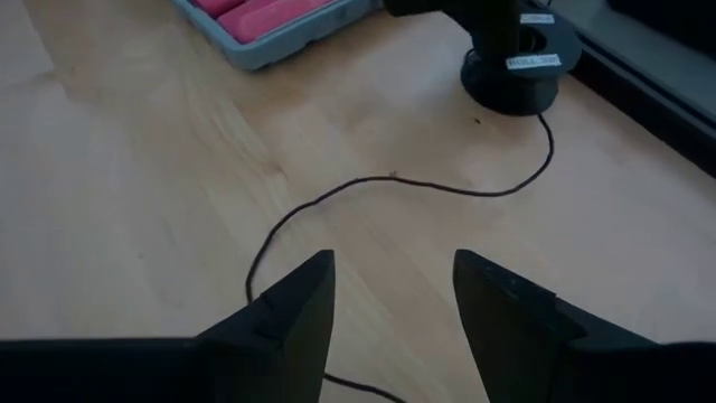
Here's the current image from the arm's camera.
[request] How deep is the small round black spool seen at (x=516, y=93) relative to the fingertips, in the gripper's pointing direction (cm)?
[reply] 14.9 centimetres
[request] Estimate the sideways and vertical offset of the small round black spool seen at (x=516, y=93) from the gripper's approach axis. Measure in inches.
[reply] 3.5 inches to the right, then 1.6 inches up
